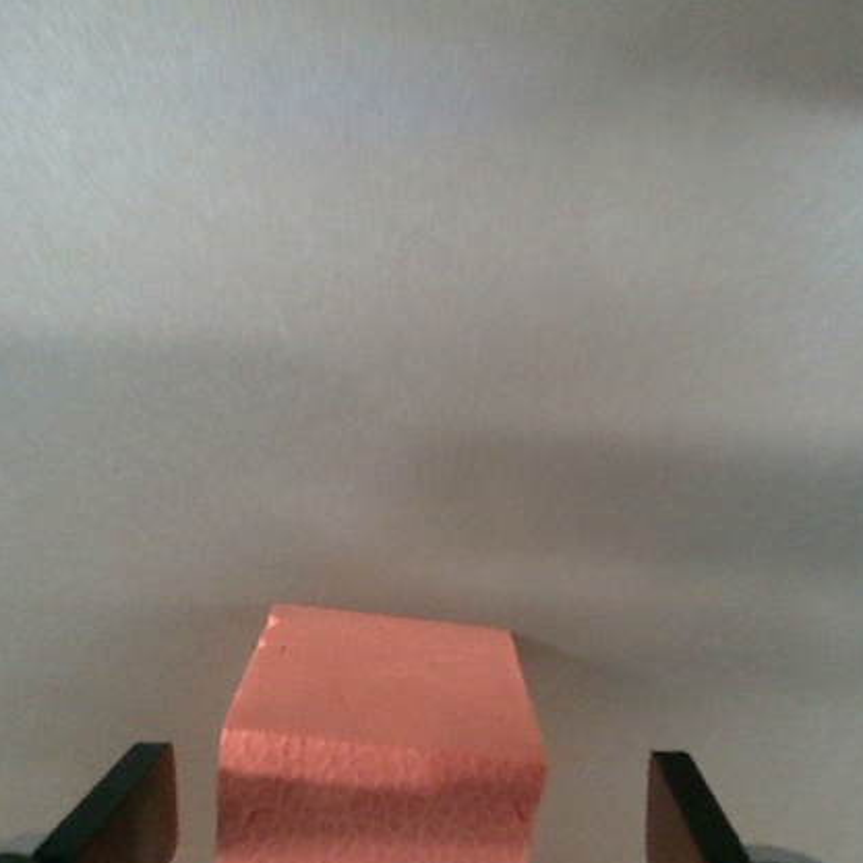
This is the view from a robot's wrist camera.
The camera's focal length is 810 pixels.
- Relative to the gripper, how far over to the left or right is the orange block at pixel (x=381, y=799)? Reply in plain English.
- I'd say 0.4 cm to the left.
